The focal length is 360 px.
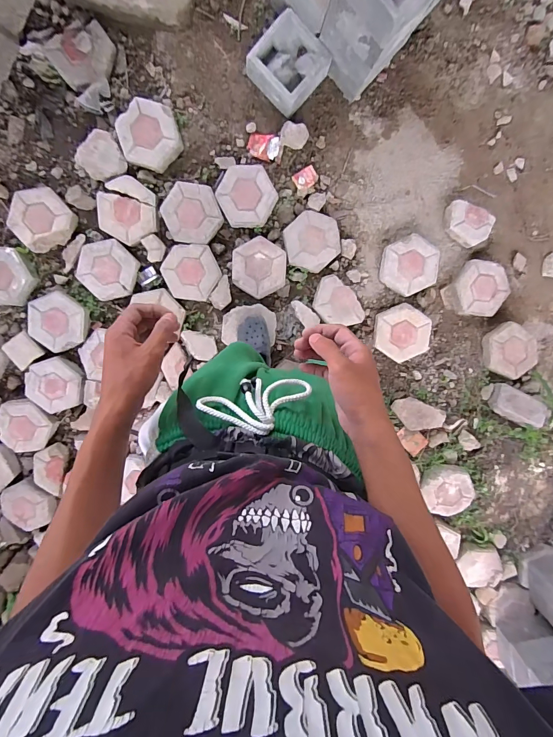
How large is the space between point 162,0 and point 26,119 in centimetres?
56.6

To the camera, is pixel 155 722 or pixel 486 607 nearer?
pixel 155 722

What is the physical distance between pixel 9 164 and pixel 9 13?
15.51 inches

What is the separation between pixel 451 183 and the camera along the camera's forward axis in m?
1.322

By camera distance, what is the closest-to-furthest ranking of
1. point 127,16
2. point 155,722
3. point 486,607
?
point 155,722, point 127,16, point 486,607

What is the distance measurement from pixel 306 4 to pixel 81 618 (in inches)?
58.54

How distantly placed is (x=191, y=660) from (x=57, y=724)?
0.055 metres

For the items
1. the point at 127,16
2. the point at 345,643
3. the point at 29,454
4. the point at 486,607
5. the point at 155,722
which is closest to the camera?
the point at 155,722

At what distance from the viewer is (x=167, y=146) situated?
1229 millimetres

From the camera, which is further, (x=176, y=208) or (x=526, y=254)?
(x=526, y=254)

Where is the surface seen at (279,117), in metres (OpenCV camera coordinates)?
(0.009, -0.865, 1.264)

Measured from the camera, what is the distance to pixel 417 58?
1.254 meters

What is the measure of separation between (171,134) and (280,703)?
145.7cm

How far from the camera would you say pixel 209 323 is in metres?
1.392

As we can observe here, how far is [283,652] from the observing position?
18.6cm

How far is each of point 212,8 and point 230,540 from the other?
156.8 cm

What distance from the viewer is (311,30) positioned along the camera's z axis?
1123mm

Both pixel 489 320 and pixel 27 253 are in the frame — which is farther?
pixel 489 320

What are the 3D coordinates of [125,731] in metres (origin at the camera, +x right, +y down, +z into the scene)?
(-0.060, 0.144, 0.140)

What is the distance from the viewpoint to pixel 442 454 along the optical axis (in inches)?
55.79

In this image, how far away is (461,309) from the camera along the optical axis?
138.2cm

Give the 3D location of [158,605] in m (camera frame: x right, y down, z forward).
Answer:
(-0.067, 0.135, 0.203)

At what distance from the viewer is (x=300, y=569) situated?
0.259 metres
